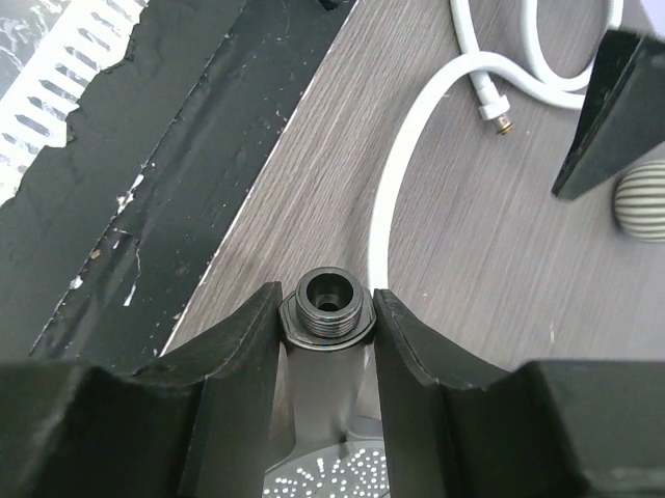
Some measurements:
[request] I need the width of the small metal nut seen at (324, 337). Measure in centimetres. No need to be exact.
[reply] 3 cm.
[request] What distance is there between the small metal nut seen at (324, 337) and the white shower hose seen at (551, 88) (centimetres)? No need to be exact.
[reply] 39 cm.
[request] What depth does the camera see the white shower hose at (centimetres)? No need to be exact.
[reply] 40 cm.
